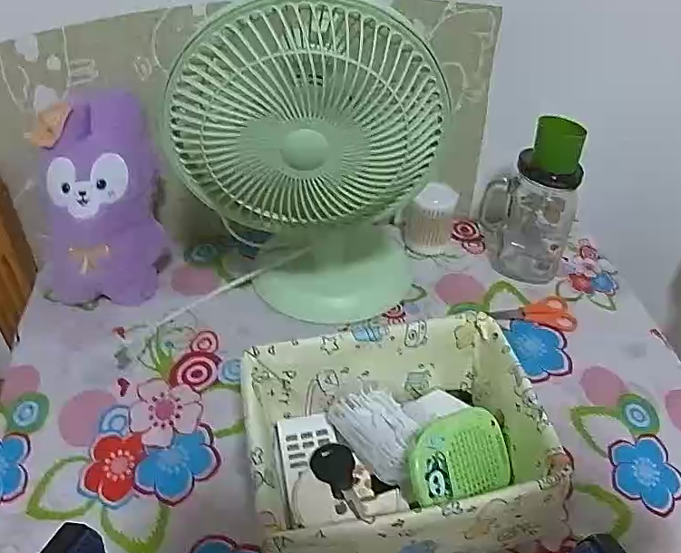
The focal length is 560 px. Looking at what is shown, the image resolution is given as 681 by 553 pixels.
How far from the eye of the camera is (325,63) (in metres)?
0.354

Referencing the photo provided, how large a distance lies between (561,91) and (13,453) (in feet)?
2.373

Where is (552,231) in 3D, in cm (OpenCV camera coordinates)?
(22.8, -5.4, 57.1)

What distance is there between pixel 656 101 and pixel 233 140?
597 mm

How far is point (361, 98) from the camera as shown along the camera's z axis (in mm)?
370

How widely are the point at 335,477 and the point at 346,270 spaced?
0.863 ft

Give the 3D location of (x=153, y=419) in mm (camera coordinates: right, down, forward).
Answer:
(-165, 122, 460)

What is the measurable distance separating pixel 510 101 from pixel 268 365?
1.477 feet

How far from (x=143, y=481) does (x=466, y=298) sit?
1.239 ft

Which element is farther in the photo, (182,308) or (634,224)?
(634,224)

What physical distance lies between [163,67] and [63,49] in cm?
11.0

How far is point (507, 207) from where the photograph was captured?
0.593 m

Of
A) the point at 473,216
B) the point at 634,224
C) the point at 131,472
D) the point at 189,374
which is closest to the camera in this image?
the point at 131,472

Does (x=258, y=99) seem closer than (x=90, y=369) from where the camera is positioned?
Yes

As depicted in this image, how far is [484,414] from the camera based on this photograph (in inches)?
15.22

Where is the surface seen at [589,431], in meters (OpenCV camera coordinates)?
(0.229, 0.135, 0.457)

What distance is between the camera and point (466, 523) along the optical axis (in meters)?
0.309

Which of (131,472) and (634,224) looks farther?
(634,224)

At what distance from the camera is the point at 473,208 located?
2.373ft

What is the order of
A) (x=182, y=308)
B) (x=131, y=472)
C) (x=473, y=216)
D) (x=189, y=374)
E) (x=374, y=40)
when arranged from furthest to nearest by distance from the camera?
(x=473, y=216) → (x=182, y=308) → (x=189, y=374) → (x=131, y=472) → (x=374, y=40)

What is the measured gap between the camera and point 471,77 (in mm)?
611

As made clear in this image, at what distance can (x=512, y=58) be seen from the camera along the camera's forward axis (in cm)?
60.1

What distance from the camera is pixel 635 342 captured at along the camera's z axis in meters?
0.551
